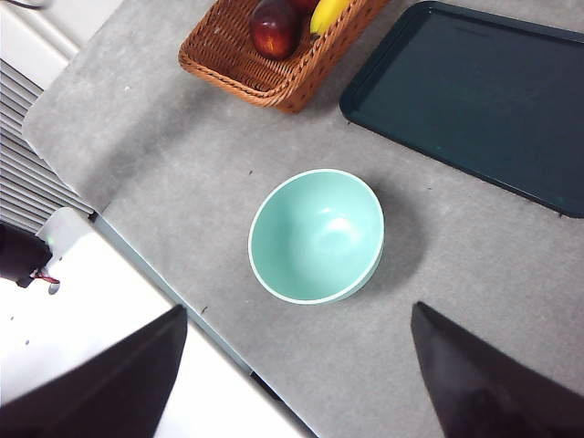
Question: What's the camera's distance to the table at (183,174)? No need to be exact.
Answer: It's roughly 50 centimetres from the lens.

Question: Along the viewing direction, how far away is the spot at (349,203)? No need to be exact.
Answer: Looks like 38 centimetres.

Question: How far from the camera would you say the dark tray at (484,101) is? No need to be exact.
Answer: Depth: 38 centimetres.

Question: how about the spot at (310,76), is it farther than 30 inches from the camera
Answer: No

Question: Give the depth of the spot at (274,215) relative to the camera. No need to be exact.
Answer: It's roughly 38 centimetres from the lens.

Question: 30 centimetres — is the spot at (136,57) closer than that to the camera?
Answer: No

